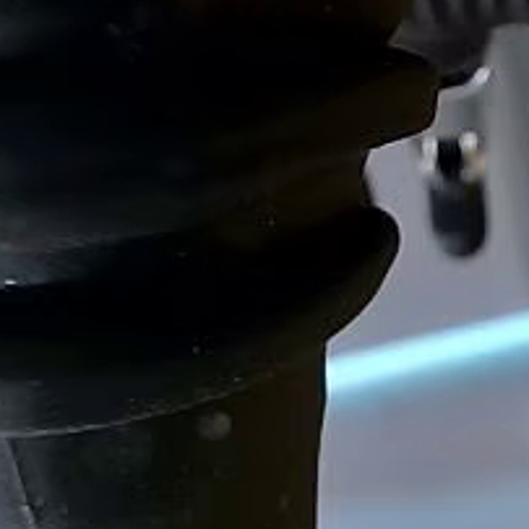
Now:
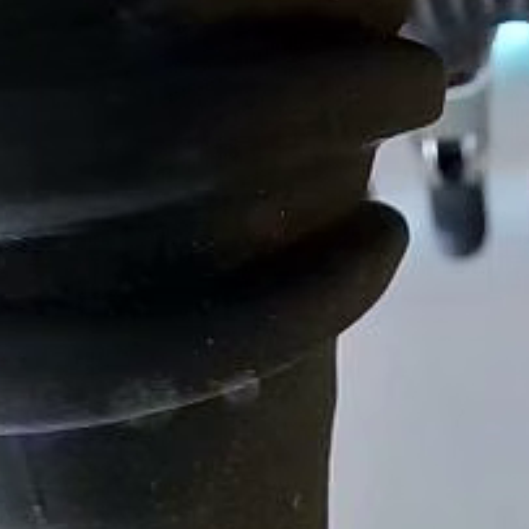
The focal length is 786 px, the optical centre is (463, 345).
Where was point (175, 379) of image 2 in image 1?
on the gripper
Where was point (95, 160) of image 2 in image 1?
on the gripper
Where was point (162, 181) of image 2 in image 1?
on the gripper
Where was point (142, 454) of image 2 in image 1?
on the gripper
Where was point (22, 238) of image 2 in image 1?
on the gripper
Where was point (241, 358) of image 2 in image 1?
on the gripper
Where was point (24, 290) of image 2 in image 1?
on the gripper
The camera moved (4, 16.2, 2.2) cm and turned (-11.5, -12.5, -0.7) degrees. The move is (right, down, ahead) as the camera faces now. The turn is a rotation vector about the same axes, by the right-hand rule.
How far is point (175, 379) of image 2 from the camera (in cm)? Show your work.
In image 1: it moves with the camera, so can't triangulate
Depth ≈ 5.8 cm
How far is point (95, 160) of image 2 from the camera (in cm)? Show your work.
In image 1: it moves with the camera, so can't triangulate
Depth ≈ 4.6 cm
